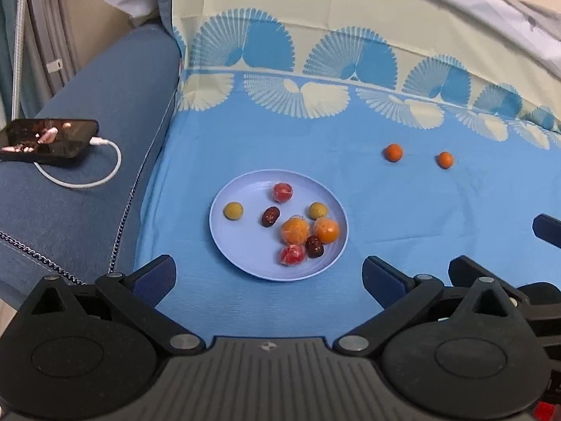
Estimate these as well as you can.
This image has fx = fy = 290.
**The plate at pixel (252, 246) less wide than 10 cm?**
No

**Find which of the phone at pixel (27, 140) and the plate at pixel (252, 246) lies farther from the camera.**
The plate is more distant.

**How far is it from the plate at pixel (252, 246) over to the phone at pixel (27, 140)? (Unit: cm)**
That's roughly 33.6 cm.

